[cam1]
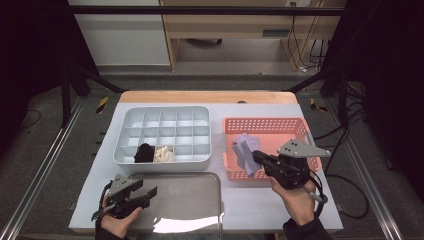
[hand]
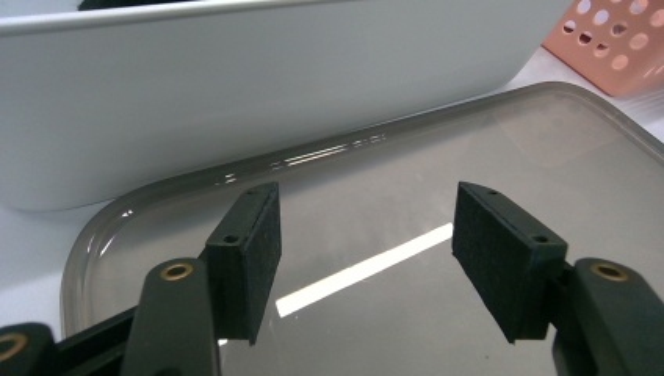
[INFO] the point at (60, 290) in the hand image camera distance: 113 mm
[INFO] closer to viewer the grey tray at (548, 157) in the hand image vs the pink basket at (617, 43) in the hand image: the grey tray
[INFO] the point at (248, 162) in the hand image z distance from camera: 151 mm
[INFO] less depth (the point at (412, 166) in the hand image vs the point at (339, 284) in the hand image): the point at (339, 284) in the hand image
